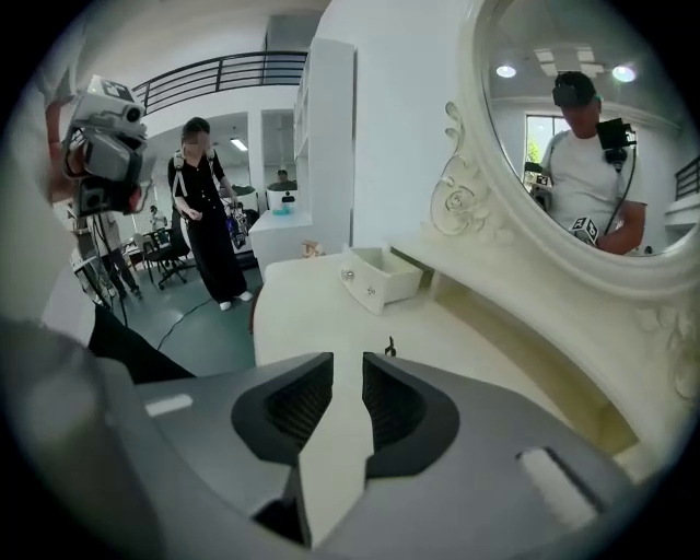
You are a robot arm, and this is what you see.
dist the tape measure at (208,319) to the spot at (293,197) = tape measure not found
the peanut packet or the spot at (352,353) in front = not in view
the spot at (480,278) camera range = 22.1 cm
camera distance the spot at (237,312) minus the spot at (286,241) = 40.4 cm
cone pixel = cone not visible
